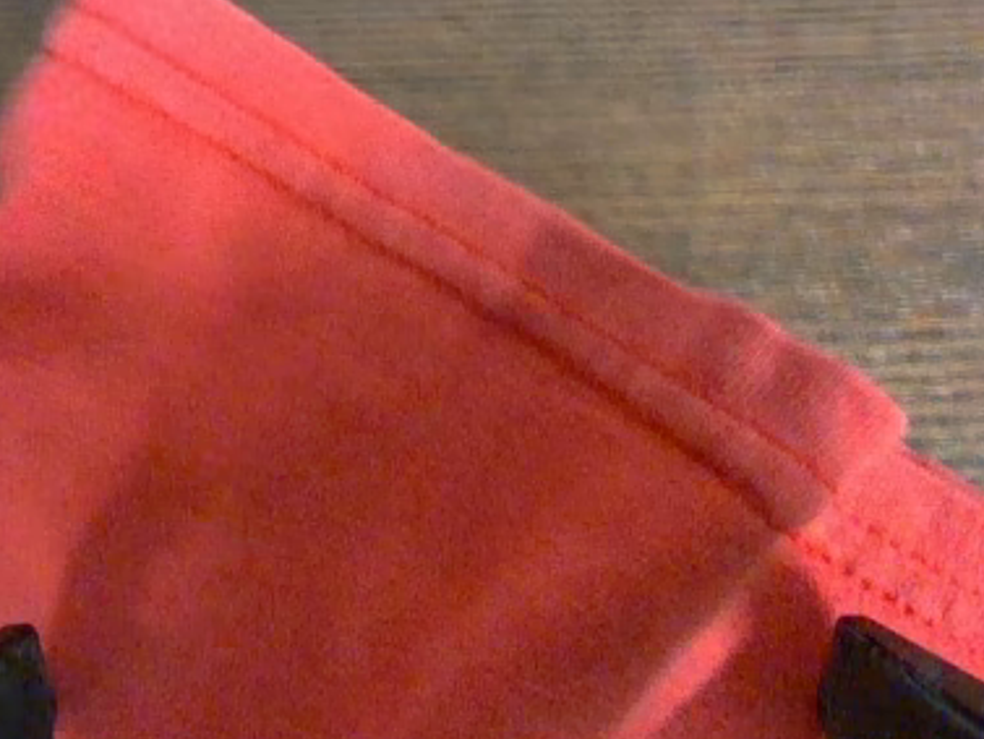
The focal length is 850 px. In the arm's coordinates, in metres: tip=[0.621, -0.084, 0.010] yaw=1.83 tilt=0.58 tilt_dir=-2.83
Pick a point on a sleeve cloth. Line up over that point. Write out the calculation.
Sleeve cloth: at (340, 497)
Spot straight below the gripper: (439, 649)
Offset right in the image ≈ -0.013 m
Offset up in the image ≈ 0.018 m
Image right, in the arm's axes = (cos(yaw), sin(yaw)) = (cos(1.83), sin(1.83)) = (-0.256, 0.967)
Image up, in the arm's axes = (-sin(yaw), cos(yaw)) = (-0.967, -0.256)
Move = offset right · image right + offset up · image up = -0.013 · (-0.256, 0.967) + 0.018 · (-0.967, -0.256) = (-0.014, -0.017) m
New position = tip + move = (0.621, -0.084) + (-0.014, -0.017) = (0.607, -0.101) m
Length of the move = √((-0.014)² + (-0.017)²) = 0.022 m
Lined up before the move (within 0.02 m)? 0.022 ≥ 0.02, so no
